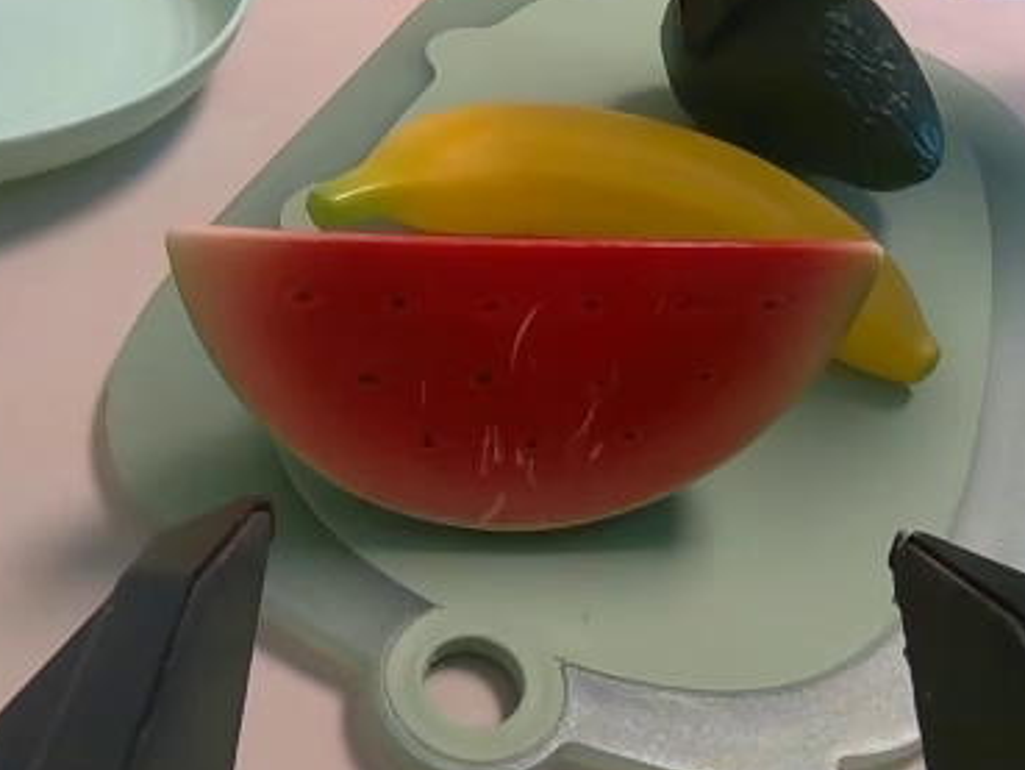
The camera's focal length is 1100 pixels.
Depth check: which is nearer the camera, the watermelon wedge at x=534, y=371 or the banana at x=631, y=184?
The watermelon wedge

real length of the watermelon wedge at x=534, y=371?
About 11.3 centimeters

